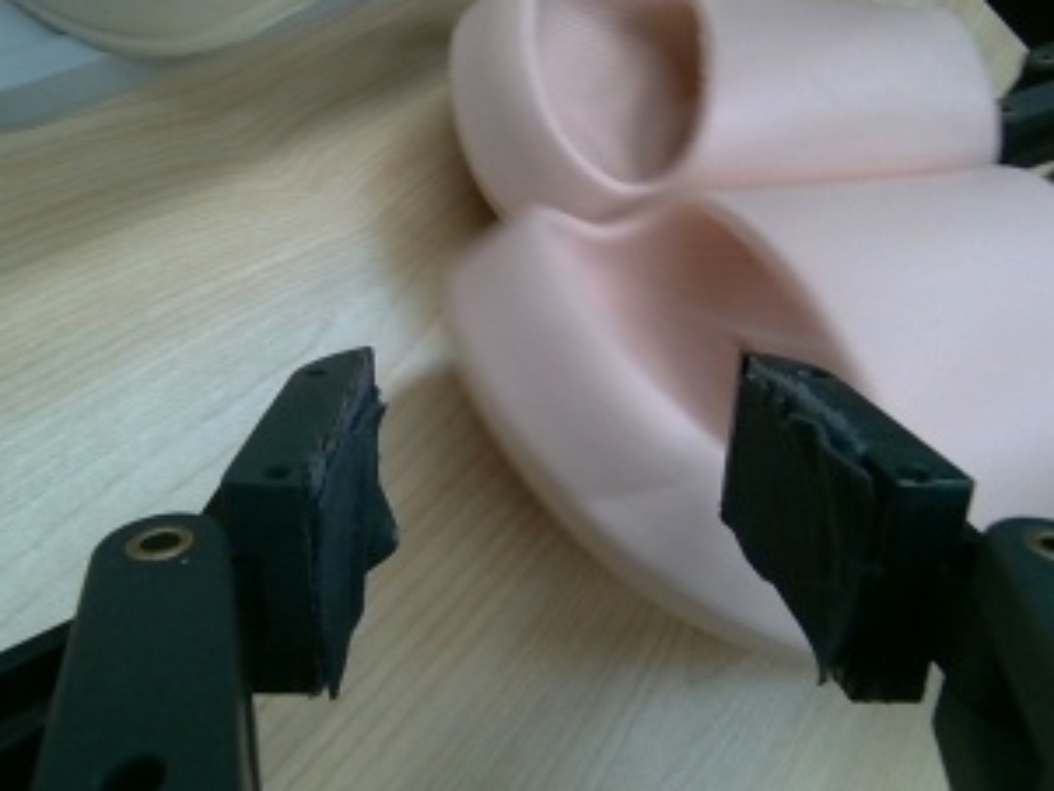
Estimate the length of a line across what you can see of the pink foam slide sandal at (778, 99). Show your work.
Actual size ≈ 13.8 cm
Opposite edges: (453, 99), (992, 99)
Size in the image = 992 - 453 = 539 px
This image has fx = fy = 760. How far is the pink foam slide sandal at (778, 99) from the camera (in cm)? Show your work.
Depth = focal length × actual size / size in the image = 760 × 13.8 / 539 = 19.5 cm
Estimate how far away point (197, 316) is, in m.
0.177
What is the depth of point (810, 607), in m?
0.085
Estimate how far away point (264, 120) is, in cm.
20.7
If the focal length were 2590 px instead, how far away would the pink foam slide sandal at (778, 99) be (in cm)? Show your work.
Depth = focal length × actual size / size in the image = 2590 × 13.8 / 539 = 66.3 cm
